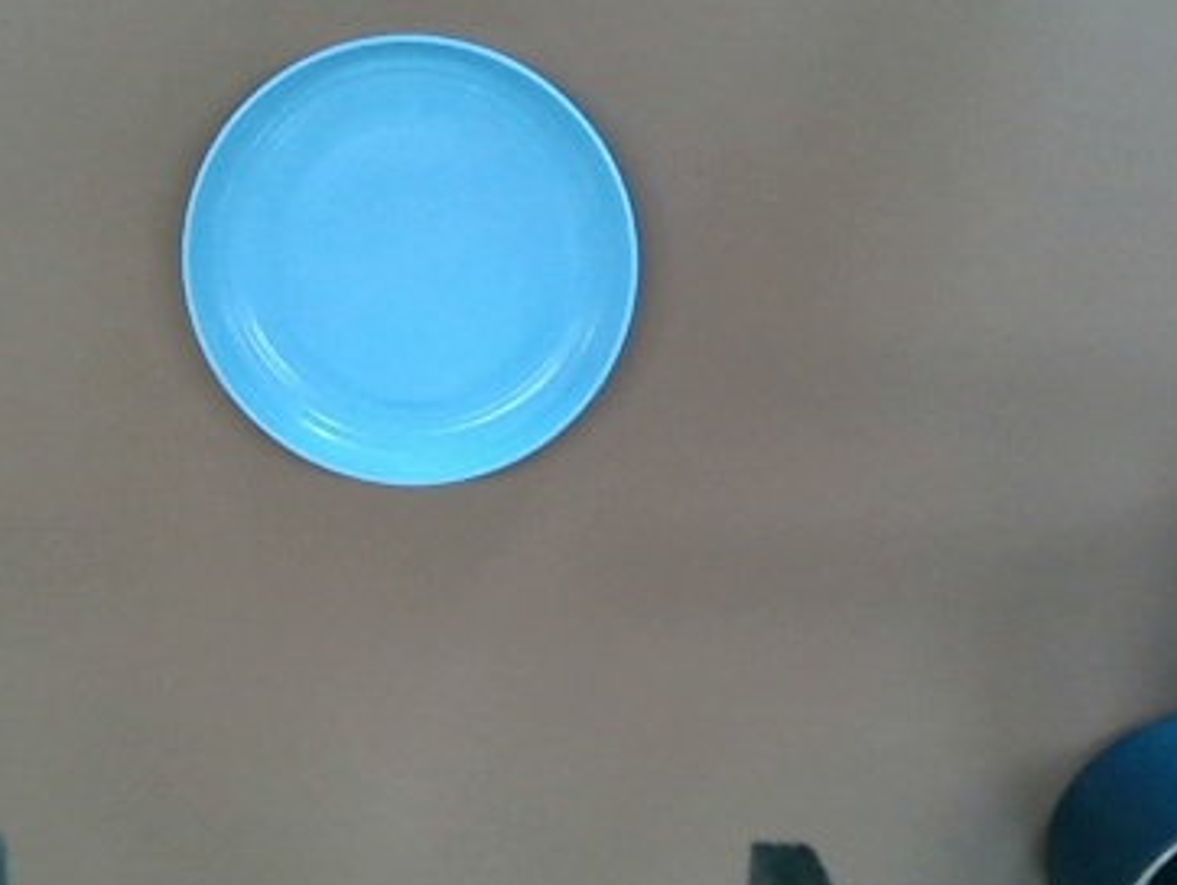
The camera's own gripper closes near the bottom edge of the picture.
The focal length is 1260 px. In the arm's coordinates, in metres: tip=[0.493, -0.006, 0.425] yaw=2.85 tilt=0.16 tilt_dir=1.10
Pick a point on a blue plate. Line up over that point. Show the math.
Blue plate: at (411, 239)
Where the gripper would land: (465, 297)
Gap right in the image ≈ -0.024 m
Gap up in the image ≈ 0.027 m
Image right, in the arm's axes = (cos(yaw), sin(yaw)) = (cos(2.85), sin(2.85)) = (-0.958, 0.287)
Image up, in the arm's axes = (-sin(yaw), cos(yaw)) = (-0.287, -0.958)
Move = gap right × image right + gap up × image up = -0.024 × (-0.958, 0.287) + 0.027 × (-0.287, -0.958) = (0.015, -0.033) m
Target = tip + move = (0.493, -0.006) + (0.015, -0.033) = (0.508, -0.039) m
Distance to move = √(0.015² + (-0.033)²) = 0.036 m
Lined up to begin with (within 0.02 m)? 0.036 ≥ 0.02, so no
